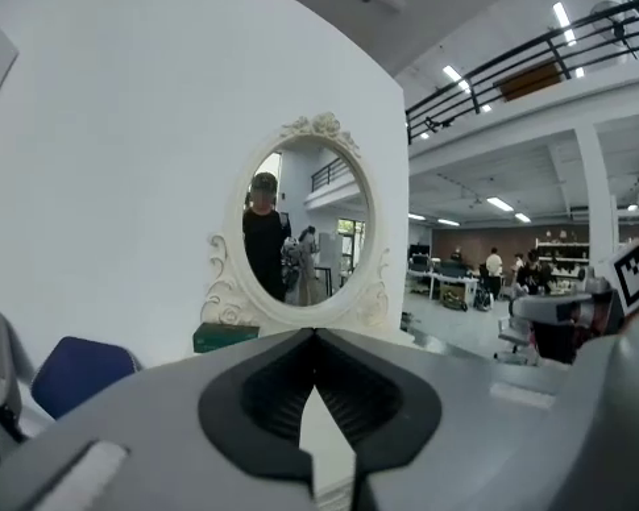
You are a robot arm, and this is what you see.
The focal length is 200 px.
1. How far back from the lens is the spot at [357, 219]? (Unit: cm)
69.4
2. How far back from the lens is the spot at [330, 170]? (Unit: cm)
63.2
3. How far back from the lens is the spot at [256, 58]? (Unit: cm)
45.3
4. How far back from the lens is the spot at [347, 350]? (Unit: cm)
8.2
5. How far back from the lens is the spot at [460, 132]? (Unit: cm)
188.1
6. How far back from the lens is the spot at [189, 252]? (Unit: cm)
46.1
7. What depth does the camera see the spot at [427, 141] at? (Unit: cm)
234.6
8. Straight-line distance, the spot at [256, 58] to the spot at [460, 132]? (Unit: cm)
255.7
